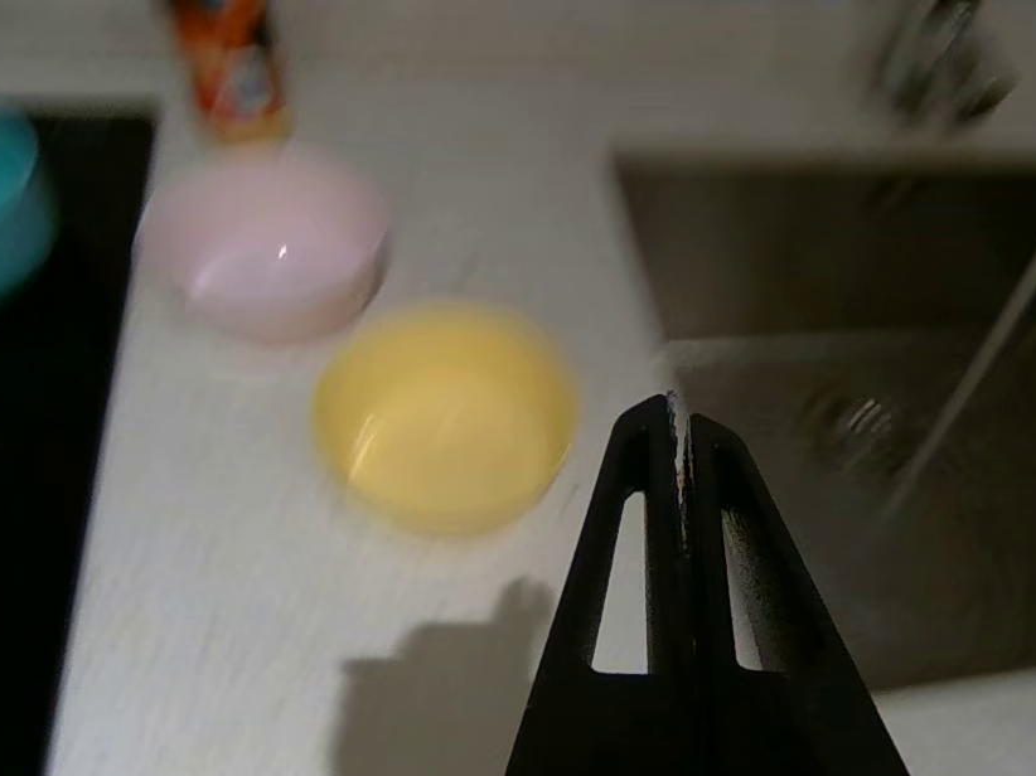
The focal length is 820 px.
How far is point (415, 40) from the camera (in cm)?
57.8
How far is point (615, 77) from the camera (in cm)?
59.8
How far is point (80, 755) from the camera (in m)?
0.315
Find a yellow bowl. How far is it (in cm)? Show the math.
Location: (445, 401)
Edges: (348, 344), (550, 482)
Apparent span = √((550 - 348)² + (482 - 344)²) = 245 px
Real span ≈ 11.8 cm
Depth = focal length × real span / apparent span = 820 × 11.8 / 245 = 39.5 cm
